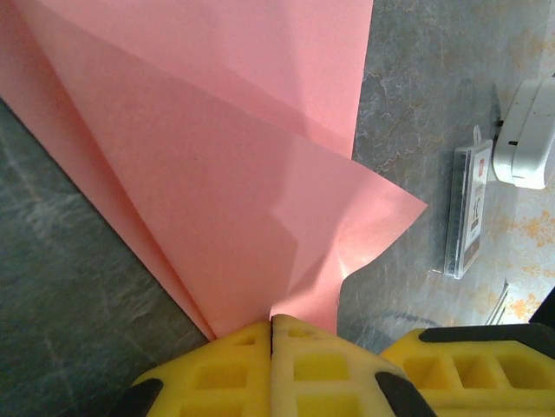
How far does the camera sit from pixel (x=445, y=167) in centimeters? A rough figure will do. Just the number. Answer: 21
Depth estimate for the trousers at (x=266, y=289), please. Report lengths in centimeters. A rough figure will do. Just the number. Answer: not found
Does this frame include the thin salmon-pink folded paper sheet? True or false? Answer: true
Estimate the real-world distance between pixel (x=14, y=332) and pixel (x=178, y=133). Report lengths in centimeters. A rough figure will do. Just the number. Answer: 4
